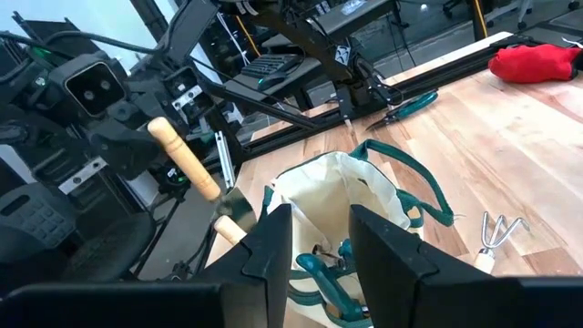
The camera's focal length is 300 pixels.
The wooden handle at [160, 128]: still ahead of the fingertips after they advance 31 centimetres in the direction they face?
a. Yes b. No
b.
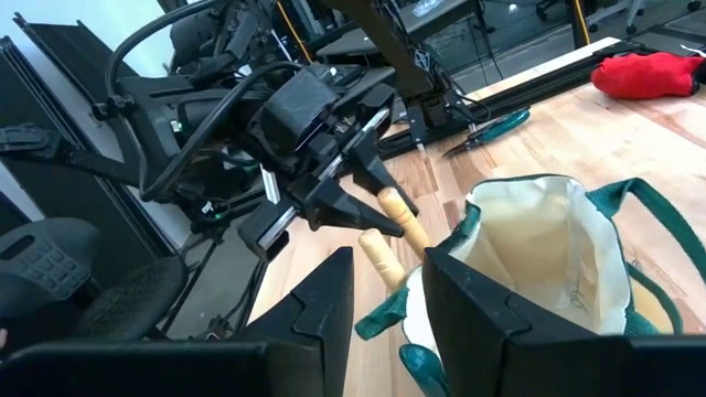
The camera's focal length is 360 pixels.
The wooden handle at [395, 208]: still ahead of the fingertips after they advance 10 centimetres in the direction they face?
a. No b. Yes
b.
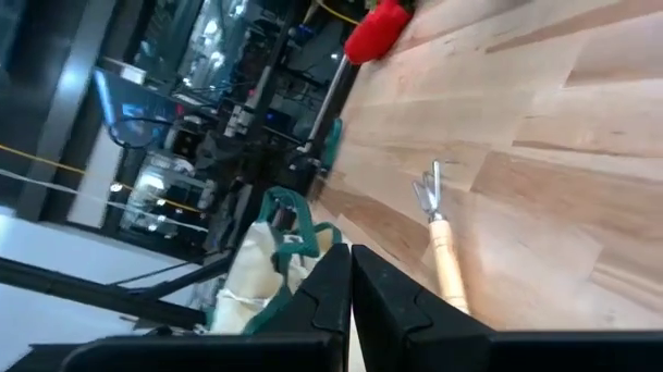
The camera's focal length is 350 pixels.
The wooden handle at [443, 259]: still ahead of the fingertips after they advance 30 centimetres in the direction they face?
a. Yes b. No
b.
